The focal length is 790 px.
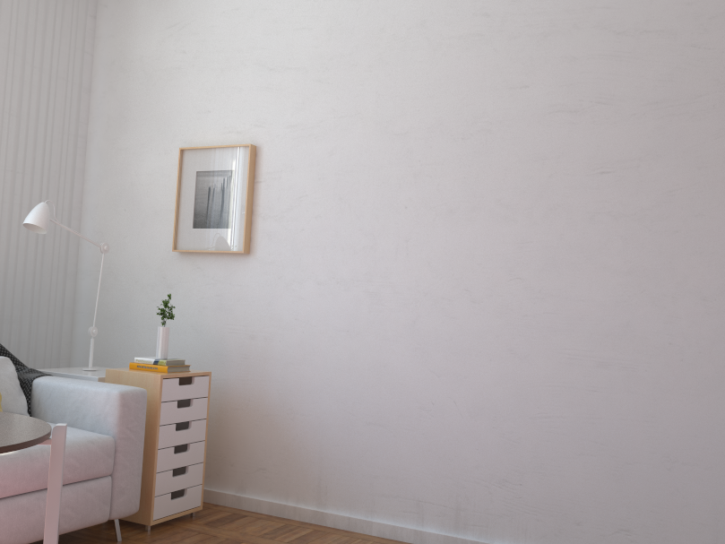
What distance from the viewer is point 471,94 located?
3.37 metres

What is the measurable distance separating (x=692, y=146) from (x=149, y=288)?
2607mm

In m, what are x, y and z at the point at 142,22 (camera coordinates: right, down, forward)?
(-1.17, -1.33, 4.19)

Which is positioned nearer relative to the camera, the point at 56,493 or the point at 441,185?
the point at 56,493

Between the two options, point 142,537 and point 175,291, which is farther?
point 175,291

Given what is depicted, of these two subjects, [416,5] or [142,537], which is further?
[416,5]

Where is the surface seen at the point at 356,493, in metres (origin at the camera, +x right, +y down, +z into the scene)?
(-0.03, 0.96, 3.47)

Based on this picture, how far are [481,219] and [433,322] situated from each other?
0.48 m

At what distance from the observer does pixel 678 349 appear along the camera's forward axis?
2951 millimetres

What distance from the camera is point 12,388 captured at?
3.08 metres

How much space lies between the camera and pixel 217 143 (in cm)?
392

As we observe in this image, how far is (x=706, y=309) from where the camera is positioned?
2922mm

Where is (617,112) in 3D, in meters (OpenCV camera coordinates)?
(0.99, -0.62, 3.10)

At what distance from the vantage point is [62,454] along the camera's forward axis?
1563 mm

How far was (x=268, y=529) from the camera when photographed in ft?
11.1

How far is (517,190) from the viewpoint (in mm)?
3253

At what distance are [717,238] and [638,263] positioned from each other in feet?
0.93

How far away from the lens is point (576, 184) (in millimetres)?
3152

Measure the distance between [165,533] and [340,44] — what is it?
2.27m

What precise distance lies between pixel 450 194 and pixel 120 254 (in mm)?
1832

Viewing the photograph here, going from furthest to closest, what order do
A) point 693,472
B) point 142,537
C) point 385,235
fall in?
point 385,235, point 142,537, point 693,472

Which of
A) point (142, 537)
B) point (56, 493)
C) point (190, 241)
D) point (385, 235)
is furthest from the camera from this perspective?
point (190, 241)

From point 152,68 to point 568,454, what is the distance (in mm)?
2802
